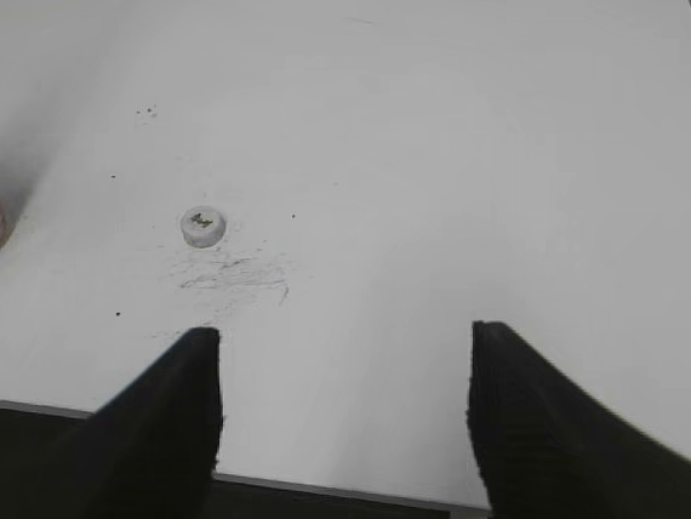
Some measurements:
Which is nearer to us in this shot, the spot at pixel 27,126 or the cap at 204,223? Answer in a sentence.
I'd say the cap at 204,223.

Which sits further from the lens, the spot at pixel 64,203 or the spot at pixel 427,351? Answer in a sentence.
I'd go with the spot at pixel 64,203.

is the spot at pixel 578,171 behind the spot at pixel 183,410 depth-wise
Yes.

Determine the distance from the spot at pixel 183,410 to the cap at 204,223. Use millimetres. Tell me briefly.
Just about 344 millimetres.

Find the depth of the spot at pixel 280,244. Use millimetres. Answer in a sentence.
It's about 431 millimetres away.

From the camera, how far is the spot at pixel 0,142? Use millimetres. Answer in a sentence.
It's roughly 488 millimetres from the lens.

